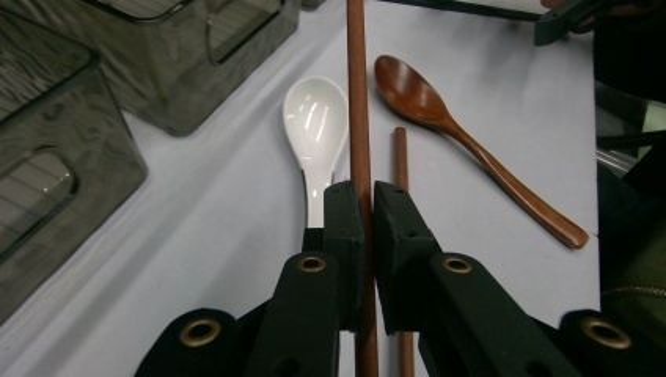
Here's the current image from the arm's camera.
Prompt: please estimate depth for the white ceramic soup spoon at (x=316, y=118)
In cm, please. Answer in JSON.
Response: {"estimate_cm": 21.2}

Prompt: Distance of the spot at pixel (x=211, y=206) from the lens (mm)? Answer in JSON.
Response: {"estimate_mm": 185}

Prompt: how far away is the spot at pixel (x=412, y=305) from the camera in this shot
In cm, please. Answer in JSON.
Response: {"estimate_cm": 7.8}

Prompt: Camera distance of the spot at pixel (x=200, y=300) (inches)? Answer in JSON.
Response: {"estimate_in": 6.3}

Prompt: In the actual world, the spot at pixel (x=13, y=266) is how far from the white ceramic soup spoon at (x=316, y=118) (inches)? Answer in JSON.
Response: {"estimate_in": 6.2}

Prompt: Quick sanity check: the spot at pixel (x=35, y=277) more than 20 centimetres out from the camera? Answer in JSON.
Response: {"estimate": false}

